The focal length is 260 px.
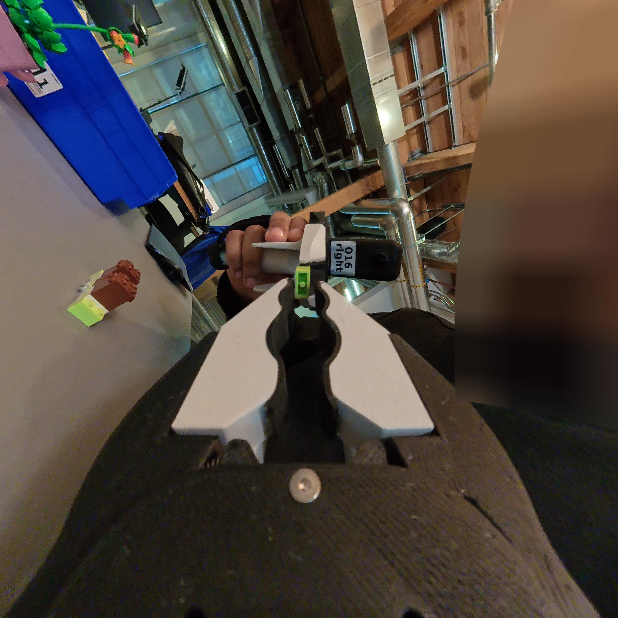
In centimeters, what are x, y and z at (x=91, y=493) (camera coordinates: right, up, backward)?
(-4.4, -3.7, -5.2)

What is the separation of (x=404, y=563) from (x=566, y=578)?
2.8 centimetres

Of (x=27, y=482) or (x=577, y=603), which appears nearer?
(x=577, y=603)

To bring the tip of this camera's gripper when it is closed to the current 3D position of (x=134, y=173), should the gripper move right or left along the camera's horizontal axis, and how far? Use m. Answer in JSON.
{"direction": "left", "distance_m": 0.224}

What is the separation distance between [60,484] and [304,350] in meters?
0.333

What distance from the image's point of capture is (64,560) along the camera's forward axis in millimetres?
44

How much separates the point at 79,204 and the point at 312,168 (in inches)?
188.39

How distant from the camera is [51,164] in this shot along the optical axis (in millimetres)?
265

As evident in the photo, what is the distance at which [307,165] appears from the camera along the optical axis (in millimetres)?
4543

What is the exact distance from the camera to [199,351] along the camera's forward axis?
8.7 cm

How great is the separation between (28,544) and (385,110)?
308.3 cm

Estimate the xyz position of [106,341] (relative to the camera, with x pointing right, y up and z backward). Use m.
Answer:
(-0.143, -0.023, -0.183)

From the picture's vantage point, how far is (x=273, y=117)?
4.670 metres

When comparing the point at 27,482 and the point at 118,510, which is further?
the point at 27,482

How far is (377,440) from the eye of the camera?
2.52 inches

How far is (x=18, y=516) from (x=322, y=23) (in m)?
4.704

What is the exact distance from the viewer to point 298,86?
399.3 cm

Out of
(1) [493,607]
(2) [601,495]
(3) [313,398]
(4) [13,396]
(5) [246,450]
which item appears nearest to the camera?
(1) [493,607]

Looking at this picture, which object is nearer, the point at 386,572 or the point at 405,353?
the point at 386,572

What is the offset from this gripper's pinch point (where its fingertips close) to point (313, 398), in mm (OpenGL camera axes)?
(5, -114, -136)

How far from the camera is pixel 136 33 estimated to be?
2.578 metres

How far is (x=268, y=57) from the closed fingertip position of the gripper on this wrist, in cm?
525.0

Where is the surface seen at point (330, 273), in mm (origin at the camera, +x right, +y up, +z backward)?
(25, 43, -312)

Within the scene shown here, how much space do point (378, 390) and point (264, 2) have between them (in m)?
5.428

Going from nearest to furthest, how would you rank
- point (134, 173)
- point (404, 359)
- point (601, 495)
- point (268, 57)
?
point (404, 359) < point (601, 495) < point (134, 173) < point (268, 57)

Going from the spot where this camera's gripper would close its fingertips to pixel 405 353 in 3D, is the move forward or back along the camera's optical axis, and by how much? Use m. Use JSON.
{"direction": "back", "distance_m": 0.066}

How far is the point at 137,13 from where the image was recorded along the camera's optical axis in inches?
102.04
